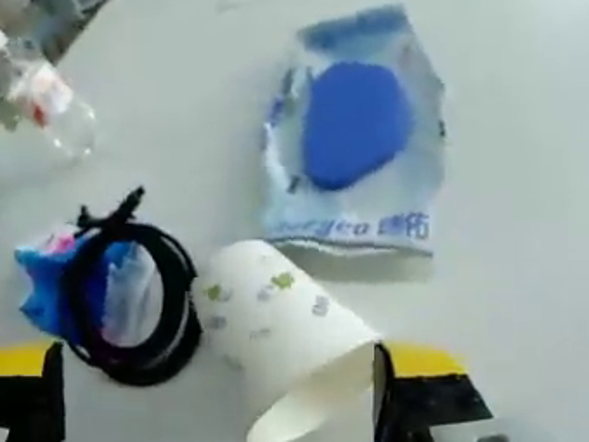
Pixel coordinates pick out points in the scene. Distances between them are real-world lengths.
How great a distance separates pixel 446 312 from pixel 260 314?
96 mm

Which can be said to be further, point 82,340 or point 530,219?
point 82,340

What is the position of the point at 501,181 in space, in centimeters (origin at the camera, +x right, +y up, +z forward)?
(12.3, 2.0, 19.1)

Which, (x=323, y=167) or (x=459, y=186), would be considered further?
(x=323, y=167)

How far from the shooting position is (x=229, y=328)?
141mm

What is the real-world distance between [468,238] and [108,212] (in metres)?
0.282

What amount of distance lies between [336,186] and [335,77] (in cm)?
9.4

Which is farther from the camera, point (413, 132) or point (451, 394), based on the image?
point (413, 132)

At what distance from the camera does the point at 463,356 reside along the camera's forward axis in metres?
0.156

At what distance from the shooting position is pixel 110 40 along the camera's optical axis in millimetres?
550

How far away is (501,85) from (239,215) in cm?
20.9

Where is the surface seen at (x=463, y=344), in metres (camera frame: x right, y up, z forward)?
(0.084, -0.060, 0.159)

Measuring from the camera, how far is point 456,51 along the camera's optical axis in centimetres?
25.0

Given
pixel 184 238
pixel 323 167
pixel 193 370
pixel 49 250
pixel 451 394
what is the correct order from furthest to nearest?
1. pixel 49 250
2. pixel 184 238
3. pixel 323 167
4. pixel 193 370
5. pixel 451 394

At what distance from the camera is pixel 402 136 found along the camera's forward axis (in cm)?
21.5

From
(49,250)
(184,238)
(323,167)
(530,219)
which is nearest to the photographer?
(530,219)

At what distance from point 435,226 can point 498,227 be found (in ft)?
0.120

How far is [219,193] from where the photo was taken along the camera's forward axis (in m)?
0.261

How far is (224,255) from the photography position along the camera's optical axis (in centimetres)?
16.6

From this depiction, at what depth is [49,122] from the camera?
0.998 ft

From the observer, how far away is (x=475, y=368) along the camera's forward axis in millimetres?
151

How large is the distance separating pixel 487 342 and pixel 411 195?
0.089m

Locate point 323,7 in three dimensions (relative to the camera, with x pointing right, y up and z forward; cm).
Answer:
(4.0, 22.2, 34.3)
